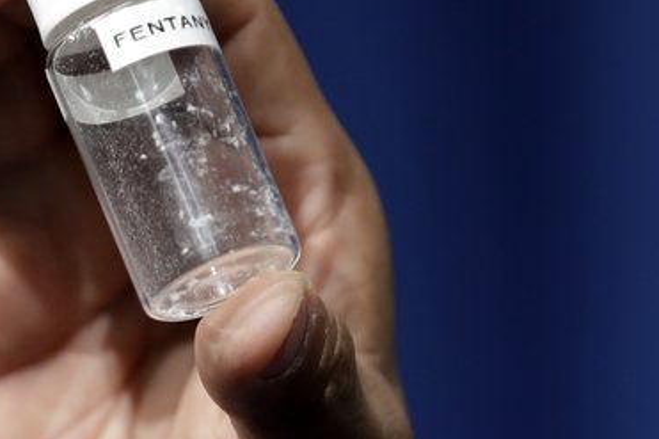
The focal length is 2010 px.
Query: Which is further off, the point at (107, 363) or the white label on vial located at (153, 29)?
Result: The farther one is the point at (107, 363).
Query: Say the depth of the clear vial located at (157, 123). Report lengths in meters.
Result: I'd say 0.316 meters.
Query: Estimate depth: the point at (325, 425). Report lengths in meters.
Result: Estimated at 0.306 meters.
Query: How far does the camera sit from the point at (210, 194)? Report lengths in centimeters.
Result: It's 31.7 centimeters away.
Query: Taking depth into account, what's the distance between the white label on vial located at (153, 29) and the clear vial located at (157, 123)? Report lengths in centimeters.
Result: Roughly 1.5 centimeters in a straight line.
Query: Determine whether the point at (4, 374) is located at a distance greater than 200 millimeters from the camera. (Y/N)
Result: Y.
